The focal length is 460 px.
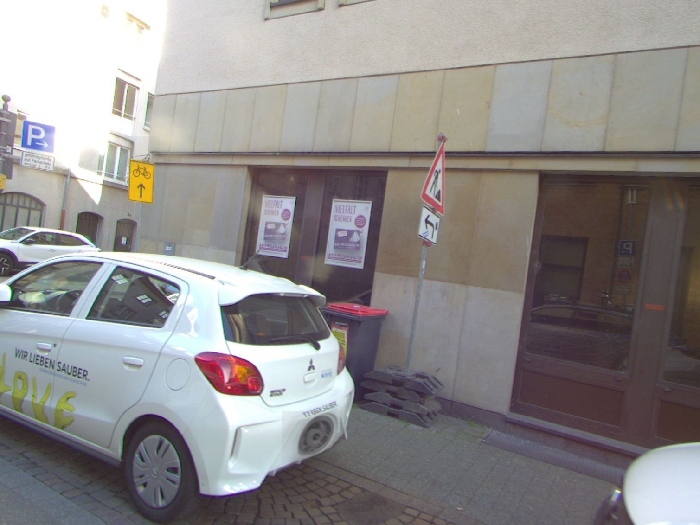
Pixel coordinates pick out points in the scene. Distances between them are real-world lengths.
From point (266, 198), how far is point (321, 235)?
1180mm

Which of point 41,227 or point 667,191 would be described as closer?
point 667,191

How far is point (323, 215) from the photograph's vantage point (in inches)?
249

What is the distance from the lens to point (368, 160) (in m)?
5.91

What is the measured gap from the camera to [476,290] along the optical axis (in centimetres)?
508

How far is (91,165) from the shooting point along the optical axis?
19.3 m

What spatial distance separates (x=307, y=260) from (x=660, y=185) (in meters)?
4.27

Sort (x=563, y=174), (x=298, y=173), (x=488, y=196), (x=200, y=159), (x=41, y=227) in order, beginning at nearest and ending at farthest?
(x=563, y=174) → (x=488, y=196) → (x=298, y=173) → (x=200, y=159) → (x=41, y=227)

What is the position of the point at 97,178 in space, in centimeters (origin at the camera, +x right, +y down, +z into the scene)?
(-1047, -333, 1964)

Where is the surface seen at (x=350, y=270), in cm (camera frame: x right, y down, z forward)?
(1, 10, 613)

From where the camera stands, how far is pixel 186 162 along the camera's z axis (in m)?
7.72

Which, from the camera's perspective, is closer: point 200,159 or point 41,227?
point 200,159

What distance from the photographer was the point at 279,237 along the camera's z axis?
22.3 ft

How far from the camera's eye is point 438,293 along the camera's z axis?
530 cm

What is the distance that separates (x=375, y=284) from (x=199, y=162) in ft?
12.3

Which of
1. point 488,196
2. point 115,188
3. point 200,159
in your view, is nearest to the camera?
point 488,196

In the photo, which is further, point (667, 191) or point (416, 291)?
point (416, 291)

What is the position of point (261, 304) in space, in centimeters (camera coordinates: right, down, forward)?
(-58, 27, 304)

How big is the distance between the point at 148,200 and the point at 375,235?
166 inches

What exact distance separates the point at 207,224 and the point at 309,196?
1941 mm

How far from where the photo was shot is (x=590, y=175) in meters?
4.62

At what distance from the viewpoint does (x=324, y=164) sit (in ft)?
20.5

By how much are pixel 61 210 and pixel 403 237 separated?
1760 cm
